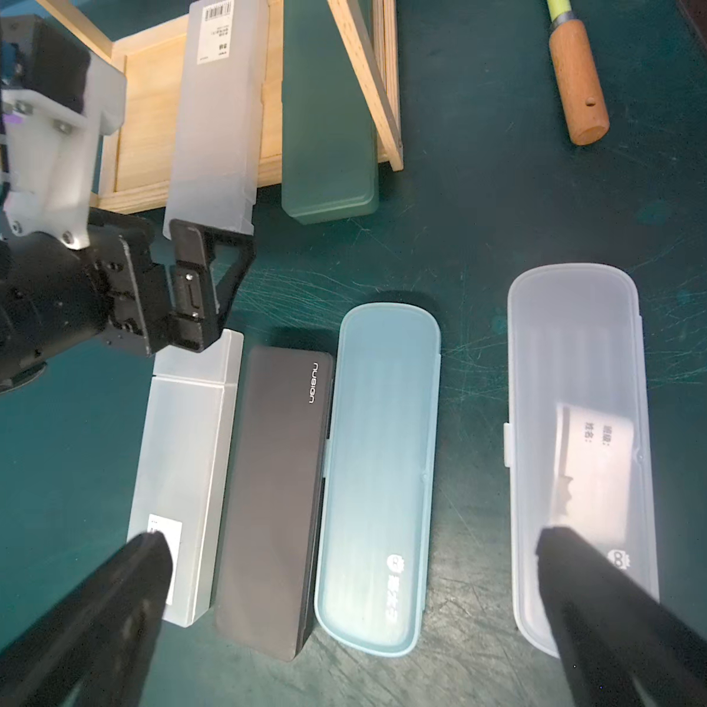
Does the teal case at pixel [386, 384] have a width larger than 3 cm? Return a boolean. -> True
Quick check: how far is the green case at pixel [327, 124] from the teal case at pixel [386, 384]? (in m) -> 0.18 m
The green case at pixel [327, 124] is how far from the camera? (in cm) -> 29 cm
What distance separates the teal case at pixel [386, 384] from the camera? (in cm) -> 28 cm
